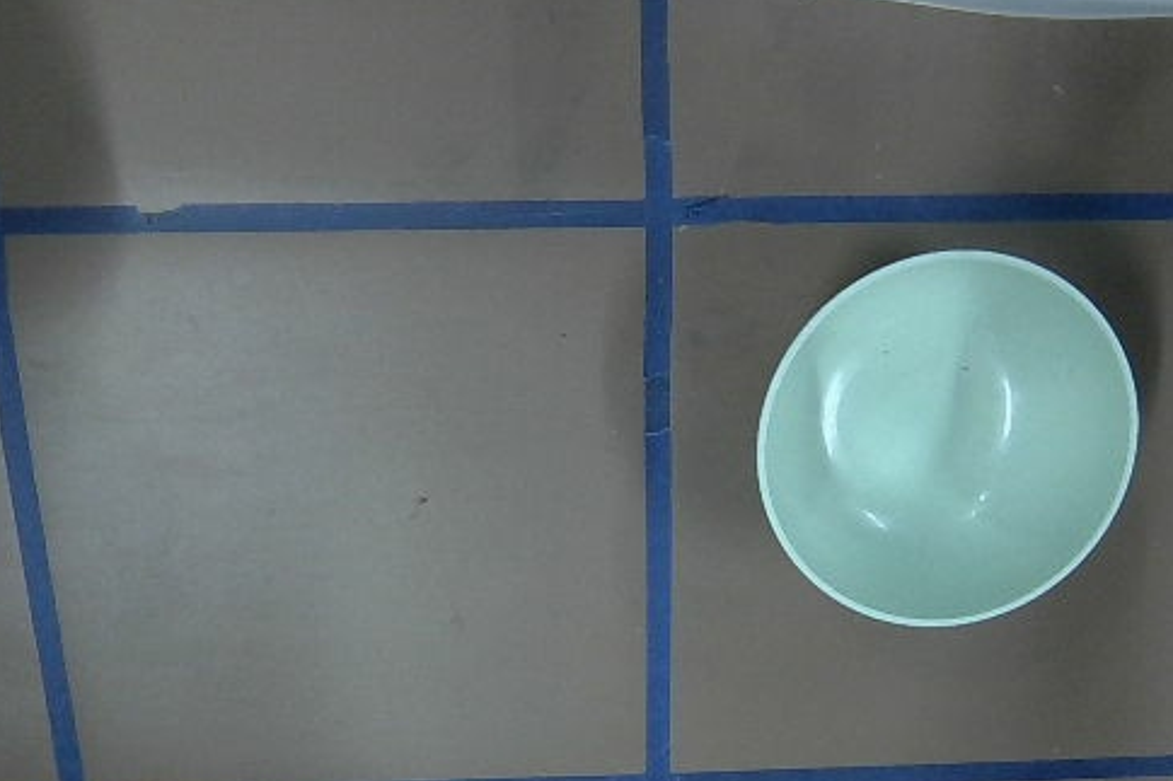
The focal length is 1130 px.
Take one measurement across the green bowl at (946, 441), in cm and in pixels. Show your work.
True size ≈ 13.5 cm
Edges: (809, 577), (1086, 300)
Size in pixels = √((1086 - 809)² + (577 - 300)²) = 392 px
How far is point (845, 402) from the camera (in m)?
0.44
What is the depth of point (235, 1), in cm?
39.3
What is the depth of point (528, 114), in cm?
40.9
